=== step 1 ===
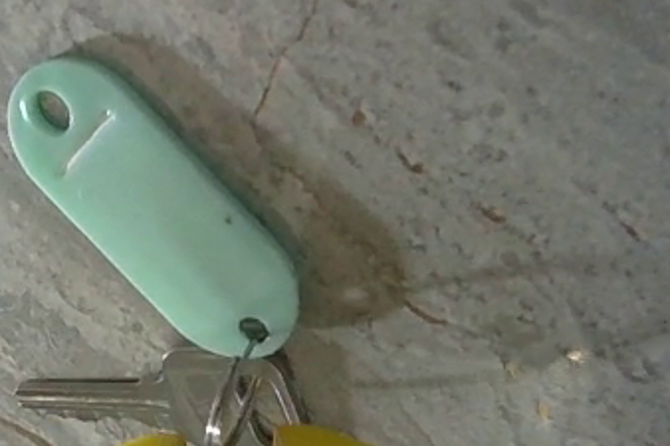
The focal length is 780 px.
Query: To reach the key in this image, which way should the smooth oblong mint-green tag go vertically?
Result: down
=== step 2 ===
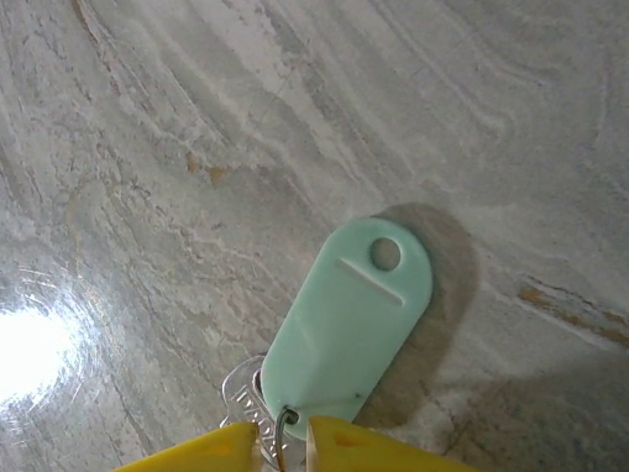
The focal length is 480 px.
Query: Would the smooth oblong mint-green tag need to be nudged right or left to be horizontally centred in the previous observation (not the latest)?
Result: right
